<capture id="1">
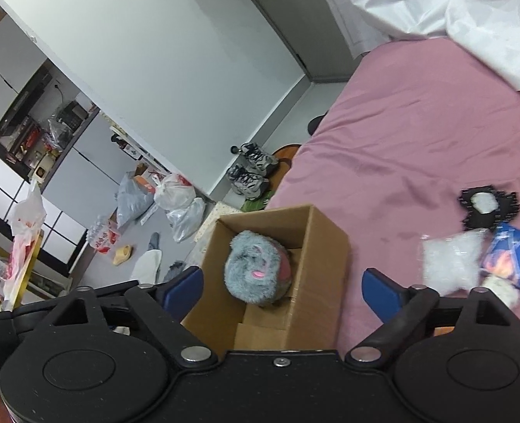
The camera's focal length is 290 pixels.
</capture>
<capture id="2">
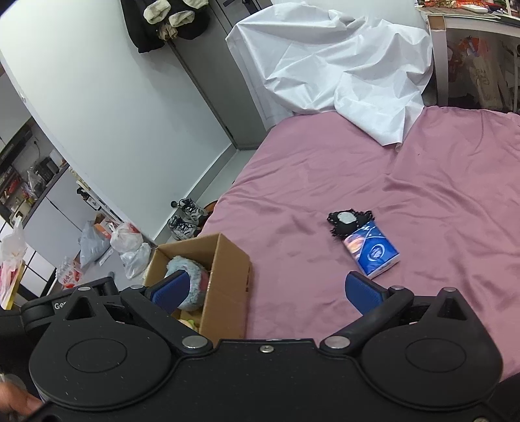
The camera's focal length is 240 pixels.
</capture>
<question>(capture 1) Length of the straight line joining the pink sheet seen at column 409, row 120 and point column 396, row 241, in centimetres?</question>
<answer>Roughly 19.6 cm.</answer>
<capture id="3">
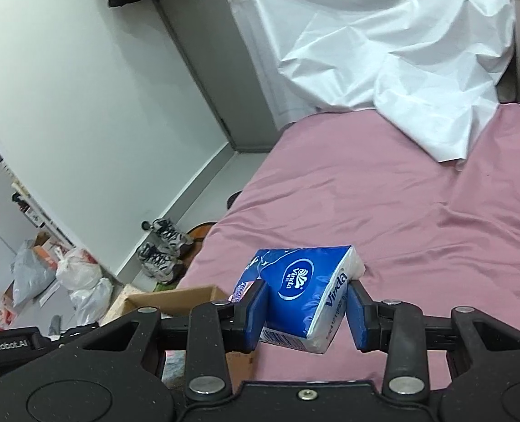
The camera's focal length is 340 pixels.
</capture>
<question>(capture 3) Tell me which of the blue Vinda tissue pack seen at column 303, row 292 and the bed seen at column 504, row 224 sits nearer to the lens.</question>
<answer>Should be the blue Vinda tissue pack.</answer>
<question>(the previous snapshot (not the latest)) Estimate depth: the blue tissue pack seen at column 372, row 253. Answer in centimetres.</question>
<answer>I'd say 28.3 cm.</answer>
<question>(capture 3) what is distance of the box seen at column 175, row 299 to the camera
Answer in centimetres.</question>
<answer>It's 38.0 cm away.</answer>
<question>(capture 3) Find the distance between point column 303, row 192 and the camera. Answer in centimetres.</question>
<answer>Maybe 53.9 cm.</answer>
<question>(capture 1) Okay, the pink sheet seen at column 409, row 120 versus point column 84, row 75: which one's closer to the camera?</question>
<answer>Pretty sure it's the pink sheet seen at column 409, row 120.</answer>
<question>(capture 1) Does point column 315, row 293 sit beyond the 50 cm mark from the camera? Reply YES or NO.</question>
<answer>NO</answer>
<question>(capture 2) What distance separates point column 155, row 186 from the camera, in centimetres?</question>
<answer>It's 133.2 cm away.</answer>
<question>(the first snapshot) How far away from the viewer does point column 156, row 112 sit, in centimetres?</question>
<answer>About 118.3 cm from the camera.</answer>
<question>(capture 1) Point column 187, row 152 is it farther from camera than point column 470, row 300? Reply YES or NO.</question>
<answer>YES</answer>
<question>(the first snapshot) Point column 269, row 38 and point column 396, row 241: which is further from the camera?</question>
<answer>Point column 269, row 38 is further away.</answer>
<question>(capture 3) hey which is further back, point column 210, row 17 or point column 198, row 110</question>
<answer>That's point column 198, row 110.</answer>
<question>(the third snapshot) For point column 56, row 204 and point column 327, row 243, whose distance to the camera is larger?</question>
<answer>Point column 56, row 204 is the farther one.</answer>
